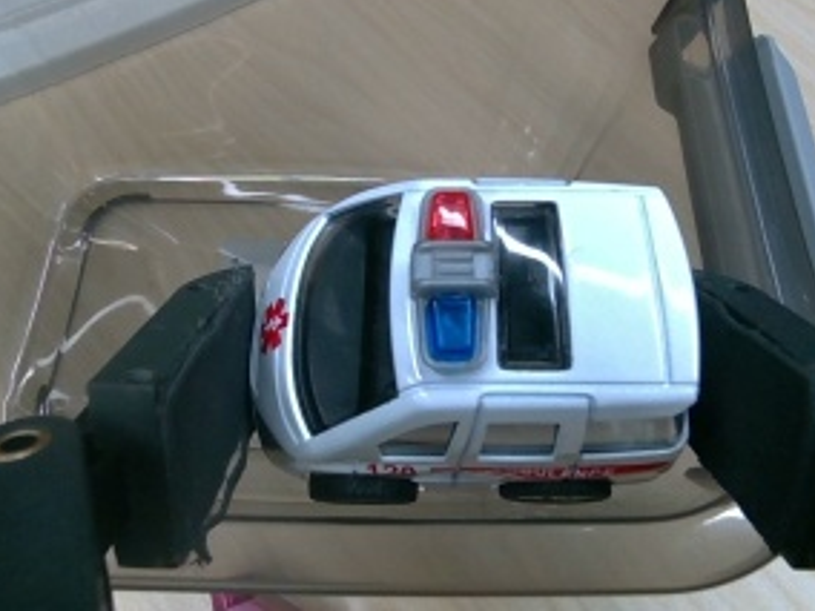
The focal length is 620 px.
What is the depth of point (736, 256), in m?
0.121
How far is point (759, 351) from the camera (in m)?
0.075
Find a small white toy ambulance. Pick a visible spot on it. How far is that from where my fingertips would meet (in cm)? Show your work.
Where the fingertips would meet: at (455, 314), depth ≈ 11.2 cm
Small white toy ambulance: at (477, 354), depth ≈ 7.6 cm
Forward = object depth − fingertip depth = 7.6 − 11.2 = -3.6 cm
Right of the fingertips ≈ 0.0 cm
Down from the fingertips ≈ 0.2 cm
Straight-line distance = √(forward² + right² + down²) = √((-3.6)² + 0.0² + 0.2²) = 3.6 cm
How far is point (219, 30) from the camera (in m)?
0.298
